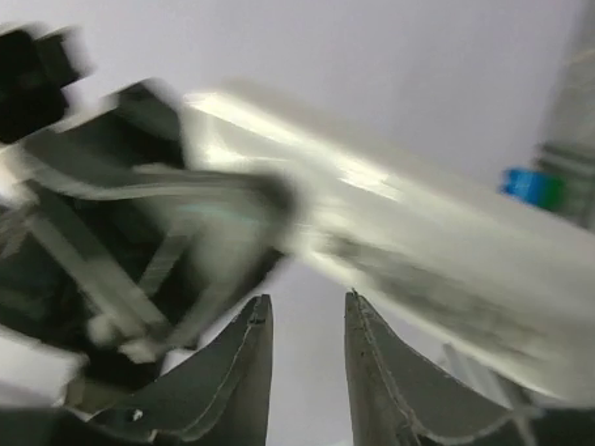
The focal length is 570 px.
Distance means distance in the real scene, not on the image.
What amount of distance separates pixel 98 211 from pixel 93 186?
0.062 ft

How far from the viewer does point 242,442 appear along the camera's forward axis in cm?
8.5

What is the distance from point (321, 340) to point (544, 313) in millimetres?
666

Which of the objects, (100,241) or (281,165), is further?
(100,241)

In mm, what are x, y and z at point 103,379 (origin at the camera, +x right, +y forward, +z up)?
(-109, 318, -89)

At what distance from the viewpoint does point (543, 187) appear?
537 mm

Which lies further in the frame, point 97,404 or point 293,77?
point 293,77

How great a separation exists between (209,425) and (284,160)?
0.333 feet

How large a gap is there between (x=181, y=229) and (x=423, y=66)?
56.0 cm

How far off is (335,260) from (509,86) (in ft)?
1.97

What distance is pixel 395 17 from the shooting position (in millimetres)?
669

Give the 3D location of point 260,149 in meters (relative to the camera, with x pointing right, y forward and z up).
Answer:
(-0.010, 0.162, 0.021)

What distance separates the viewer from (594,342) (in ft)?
0.42

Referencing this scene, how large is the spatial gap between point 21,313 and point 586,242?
267 mm

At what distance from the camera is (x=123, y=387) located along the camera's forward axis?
321 mm

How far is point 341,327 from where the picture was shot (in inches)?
30.43

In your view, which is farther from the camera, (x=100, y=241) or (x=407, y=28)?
(x=407, y=28)

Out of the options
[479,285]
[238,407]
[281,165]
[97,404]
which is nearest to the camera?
[238,407]

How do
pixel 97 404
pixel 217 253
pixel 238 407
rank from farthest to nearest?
pixel 97 404, pixel 217 253, pixel 238 407

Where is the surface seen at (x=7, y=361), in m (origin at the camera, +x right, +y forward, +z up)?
(-0.413, 0.806, -0.198)

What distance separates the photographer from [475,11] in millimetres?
663

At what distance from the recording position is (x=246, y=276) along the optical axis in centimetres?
18.2

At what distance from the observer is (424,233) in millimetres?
140
